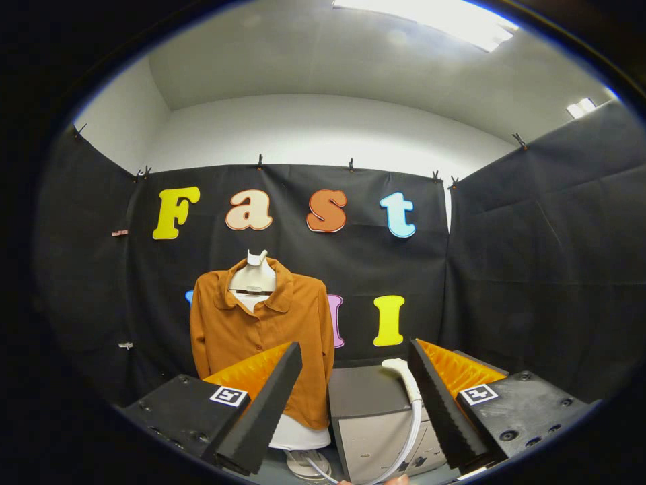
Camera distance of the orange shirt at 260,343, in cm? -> 54.1 cm
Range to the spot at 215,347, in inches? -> 20.7 in
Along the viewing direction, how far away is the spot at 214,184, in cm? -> 104.2 cm
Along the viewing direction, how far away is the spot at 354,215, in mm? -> 1084 mm
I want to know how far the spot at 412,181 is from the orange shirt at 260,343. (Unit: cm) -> 121.0 cm
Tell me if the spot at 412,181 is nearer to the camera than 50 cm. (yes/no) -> No
